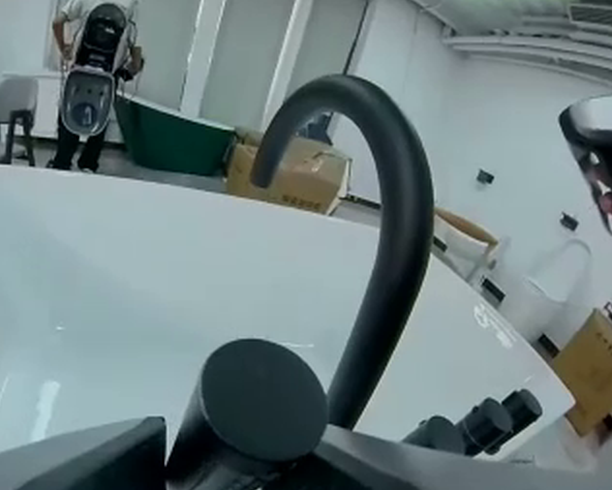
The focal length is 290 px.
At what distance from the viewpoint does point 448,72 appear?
3.82 m

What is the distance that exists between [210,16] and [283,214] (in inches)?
119.06

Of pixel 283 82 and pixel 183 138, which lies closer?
pixel 183 138

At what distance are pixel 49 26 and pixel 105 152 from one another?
1.46m

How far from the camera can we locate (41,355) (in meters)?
0.47

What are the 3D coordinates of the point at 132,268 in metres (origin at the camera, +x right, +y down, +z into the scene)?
(-0.400, 0.051, 0.601)

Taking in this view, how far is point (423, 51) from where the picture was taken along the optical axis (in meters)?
3.56

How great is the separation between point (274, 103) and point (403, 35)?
1871mm

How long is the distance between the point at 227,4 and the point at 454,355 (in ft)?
11.80

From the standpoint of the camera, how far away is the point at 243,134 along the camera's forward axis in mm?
2735

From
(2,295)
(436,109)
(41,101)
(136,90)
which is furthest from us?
(436,109)

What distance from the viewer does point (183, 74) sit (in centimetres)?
274.5

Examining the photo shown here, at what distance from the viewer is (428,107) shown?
396.0 centimetres

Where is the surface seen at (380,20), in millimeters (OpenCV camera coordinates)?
(1039, -2627, 3193)

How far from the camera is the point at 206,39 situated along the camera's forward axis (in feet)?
8.73

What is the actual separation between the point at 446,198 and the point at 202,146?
3.09 metres

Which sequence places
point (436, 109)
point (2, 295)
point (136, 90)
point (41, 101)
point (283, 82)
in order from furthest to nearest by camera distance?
point (436, 109), point (283, 82), point (136, 90), point (41, 101), point (2, 295)

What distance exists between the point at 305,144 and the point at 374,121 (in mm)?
2507

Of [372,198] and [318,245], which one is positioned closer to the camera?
[318,245]

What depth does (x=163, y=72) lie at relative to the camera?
2646 mm

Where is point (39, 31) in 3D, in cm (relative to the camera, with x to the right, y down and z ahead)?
(-236.5, -224.5, 175.2)

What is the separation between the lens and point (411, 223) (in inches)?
5.23

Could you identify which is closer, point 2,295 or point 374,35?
point 2,295
